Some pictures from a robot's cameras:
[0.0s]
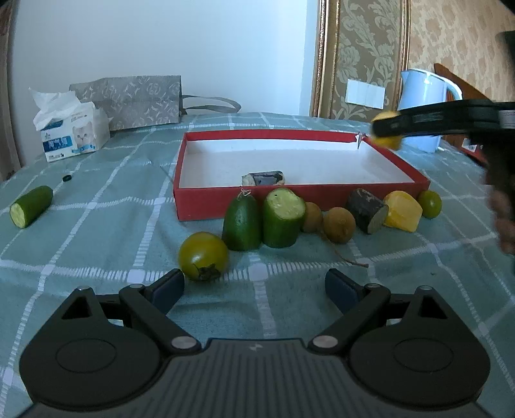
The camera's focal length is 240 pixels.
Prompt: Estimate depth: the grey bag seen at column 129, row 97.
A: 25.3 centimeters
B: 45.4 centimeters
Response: B

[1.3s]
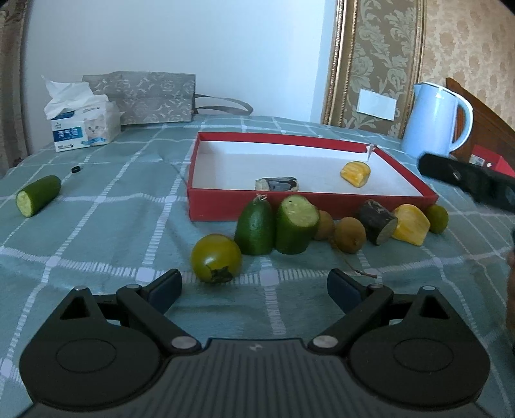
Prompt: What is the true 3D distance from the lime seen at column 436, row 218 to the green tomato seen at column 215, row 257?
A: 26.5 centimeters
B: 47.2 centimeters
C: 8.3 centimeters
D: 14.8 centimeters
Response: A

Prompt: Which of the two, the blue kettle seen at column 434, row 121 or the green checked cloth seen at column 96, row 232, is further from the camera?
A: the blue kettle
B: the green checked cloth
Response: A

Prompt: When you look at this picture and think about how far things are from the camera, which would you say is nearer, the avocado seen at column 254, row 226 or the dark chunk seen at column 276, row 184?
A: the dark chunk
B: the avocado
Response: B

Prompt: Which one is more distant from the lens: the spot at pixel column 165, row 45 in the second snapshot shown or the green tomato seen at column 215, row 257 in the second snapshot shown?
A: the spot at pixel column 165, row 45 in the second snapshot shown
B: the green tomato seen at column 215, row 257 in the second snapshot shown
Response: A

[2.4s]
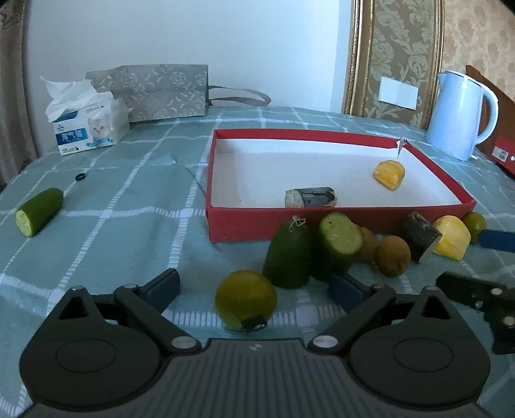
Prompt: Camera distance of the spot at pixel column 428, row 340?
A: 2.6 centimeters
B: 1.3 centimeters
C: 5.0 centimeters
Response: C

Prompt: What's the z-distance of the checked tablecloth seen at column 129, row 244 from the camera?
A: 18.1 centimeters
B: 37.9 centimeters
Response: A

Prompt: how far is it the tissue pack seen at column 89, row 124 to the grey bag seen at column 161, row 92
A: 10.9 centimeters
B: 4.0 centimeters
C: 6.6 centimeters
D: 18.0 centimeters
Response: D

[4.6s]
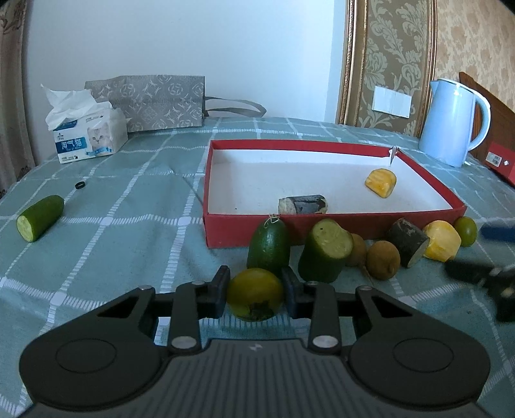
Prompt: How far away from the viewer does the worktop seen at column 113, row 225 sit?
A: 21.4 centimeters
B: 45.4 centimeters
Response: A

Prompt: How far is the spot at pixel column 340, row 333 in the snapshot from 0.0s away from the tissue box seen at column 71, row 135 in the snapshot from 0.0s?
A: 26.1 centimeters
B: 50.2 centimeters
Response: B

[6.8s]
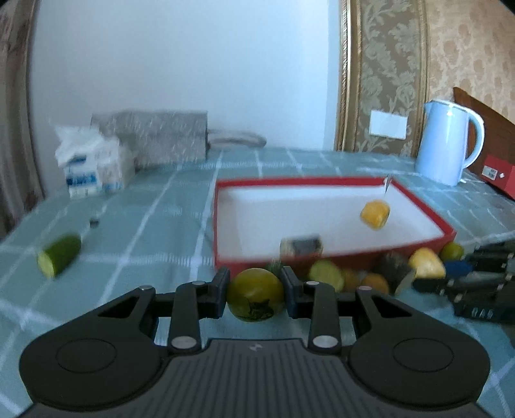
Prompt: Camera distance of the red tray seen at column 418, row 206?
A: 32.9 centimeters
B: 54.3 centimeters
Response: A

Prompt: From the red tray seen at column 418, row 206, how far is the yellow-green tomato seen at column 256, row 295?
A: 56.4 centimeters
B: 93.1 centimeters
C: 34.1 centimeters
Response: C

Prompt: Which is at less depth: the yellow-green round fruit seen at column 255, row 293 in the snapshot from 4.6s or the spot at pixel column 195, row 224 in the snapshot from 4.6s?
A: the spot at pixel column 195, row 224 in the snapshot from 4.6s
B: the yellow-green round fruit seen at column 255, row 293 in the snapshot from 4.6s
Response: B

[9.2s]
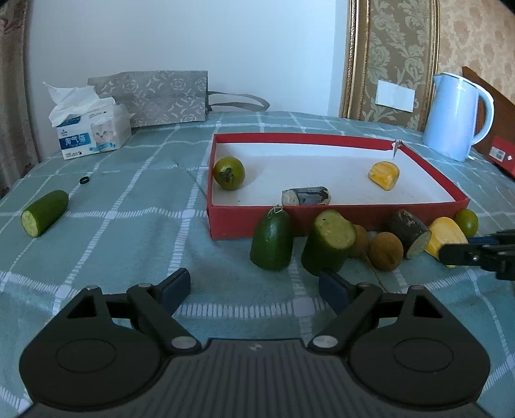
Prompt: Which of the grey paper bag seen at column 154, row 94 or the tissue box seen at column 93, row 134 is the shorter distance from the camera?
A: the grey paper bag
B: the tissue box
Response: B

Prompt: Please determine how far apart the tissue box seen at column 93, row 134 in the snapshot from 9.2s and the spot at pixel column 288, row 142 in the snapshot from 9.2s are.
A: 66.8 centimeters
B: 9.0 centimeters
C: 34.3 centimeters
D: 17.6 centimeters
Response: C

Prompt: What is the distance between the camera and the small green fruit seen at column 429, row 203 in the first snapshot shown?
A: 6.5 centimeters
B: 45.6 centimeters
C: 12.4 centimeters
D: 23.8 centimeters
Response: D

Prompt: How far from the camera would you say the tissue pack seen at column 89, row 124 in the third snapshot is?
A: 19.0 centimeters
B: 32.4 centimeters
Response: B

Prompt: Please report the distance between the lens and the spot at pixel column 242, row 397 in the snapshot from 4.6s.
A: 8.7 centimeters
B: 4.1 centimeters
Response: B

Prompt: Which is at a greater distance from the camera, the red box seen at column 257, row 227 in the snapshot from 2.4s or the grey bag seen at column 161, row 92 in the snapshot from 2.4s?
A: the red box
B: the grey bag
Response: B

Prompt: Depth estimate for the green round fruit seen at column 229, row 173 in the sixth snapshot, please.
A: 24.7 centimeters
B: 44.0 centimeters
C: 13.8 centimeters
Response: A

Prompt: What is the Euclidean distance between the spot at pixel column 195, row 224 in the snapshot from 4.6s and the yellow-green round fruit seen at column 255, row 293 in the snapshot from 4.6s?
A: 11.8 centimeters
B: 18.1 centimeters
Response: A

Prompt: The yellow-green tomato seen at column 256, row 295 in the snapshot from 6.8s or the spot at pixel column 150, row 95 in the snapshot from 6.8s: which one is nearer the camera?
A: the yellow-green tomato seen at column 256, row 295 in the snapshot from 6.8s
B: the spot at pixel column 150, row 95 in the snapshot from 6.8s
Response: A

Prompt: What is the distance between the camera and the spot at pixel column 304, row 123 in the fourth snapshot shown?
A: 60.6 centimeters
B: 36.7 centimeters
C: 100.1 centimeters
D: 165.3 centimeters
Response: A

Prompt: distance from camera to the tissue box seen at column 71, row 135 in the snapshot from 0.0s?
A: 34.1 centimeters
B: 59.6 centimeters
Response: A

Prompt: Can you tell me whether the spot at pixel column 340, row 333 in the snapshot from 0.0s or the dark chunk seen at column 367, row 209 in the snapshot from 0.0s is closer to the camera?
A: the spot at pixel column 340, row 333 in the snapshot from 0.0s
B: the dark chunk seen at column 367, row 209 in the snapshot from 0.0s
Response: A

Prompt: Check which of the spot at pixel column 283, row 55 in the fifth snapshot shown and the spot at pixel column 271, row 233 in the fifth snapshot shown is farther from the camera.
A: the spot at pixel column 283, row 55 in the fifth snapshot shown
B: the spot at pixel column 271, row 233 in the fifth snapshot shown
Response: A

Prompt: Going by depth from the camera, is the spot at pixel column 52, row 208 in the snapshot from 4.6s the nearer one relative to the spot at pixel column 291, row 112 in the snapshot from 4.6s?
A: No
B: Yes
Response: B

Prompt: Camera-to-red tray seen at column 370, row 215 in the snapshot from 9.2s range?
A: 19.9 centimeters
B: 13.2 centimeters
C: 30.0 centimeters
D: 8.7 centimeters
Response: A

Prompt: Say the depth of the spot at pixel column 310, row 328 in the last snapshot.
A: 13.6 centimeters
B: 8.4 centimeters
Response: A

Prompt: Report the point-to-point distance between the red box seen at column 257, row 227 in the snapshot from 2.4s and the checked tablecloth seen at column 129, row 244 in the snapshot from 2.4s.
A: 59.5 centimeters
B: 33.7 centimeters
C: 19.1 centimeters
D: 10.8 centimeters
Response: D

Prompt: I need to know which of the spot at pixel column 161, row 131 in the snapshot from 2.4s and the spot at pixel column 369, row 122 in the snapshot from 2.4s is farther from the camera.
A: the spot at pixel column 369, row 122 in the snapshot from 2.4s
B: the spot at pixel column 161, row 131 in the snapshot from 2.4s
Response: A

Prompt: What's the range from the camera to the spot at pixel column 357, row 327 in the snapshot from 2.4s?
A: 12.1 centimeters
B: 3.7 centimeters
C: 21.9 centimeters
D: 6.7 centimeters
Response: D

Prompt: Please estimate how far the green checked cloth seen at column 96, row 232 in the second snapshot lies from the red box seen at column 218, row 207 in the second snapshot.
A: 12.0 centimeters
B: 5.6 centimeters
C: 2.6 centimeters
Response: A

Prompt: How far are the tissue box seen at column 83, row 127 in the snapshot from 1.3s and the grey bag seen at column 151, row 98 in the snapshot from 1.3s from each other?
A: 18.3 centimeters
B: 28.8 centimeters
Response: A

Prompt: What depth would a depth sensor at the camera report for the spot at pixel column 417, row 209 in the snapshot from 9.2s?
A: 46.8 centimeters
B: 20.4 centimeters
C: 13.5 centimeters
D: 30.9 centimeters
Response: B

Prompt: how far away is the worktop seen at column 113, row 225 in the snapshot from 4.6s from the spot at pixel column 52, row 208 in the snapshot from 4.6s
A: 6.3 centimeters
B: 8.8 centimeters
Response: B

